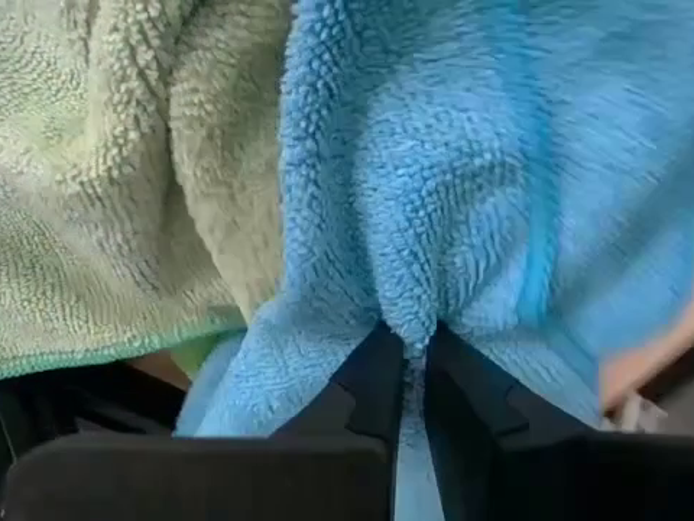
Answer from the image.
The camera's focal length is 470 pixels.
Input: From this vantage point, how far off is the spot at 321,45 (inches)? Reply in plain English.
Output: Somewhere near 3.5 inches.
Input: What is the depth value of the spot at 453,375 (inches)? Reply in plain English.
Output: It's about 3.0 inches away.
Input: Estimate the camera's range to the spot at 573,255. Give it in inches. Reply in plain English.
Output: The spot at 573,255 sits about 4.3 inches away.
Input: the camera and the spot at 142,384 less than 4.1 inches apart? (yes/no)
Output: No.
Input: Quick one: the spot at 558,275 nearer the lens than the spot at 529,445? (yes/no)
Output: No.
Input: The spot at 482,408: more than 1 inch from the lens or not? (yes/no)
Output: Yes.
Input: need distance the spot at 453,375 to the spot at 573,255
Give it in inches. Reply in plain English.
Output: Close to 2.1 inches.
